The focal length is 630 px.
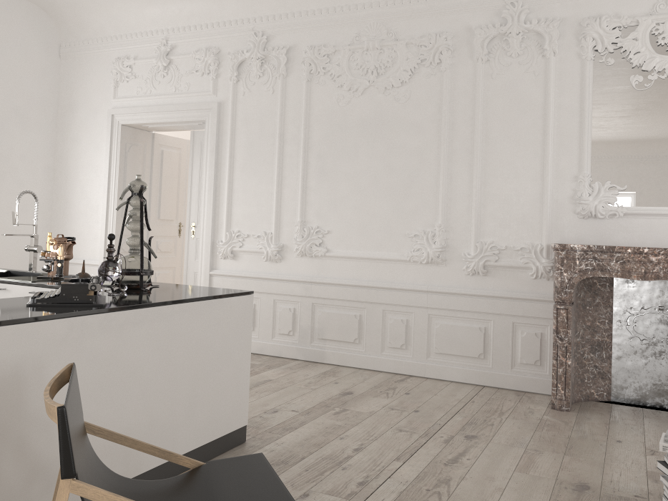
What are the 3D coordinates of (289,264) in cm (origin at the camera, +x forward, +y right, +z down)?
(631, -44, 14)

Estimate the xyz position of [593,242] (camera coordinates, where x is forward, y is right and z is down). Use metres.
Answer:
(5.12, 2.09, -0.07)

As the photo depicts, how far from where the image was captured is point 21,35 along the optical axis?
23.5 feet

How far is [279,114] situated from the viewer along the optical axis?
249 inches

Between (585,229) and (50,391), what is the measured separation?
14.3 feet

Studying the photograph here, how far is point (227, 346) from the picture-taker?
3.57m

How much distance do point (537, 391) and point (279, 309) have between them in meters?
2.52

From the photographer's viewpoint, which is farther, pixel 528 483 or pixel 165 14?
pixel 165 14

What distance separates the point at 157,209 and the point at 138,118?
127cm

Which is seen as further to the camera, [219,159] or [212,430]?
[219,159]

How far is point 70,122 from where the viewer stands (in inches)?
299

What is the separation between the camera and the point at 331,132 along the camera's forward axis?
6.10 meters

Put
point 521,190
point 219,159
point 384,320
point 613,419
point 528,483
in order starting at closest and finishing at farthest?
1. point 528,483
2. point 613,419
3. point 521,190
4. point 384,320
5. point 219,159

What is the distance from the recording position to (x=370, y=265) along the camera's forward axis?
19.5 ft

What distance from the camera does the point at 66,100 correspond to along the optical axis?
7.63 meters

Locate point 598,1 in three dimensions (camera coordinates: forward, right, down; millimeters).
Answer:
(5068, 2171, -2040)

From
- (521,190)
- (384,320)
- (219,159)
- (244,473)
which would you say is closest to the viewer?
(244,473)

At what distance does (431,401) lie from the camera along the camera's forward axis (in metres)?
4.91

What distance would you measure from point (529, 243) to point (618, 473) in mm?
2164

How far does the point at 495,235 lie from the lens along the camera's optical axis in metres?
5.45

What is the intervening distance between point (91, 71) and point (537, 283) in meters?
5.63

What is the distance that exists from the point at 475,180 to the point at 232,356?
287cm

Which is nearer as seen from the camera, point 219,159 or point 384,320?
point 384,320
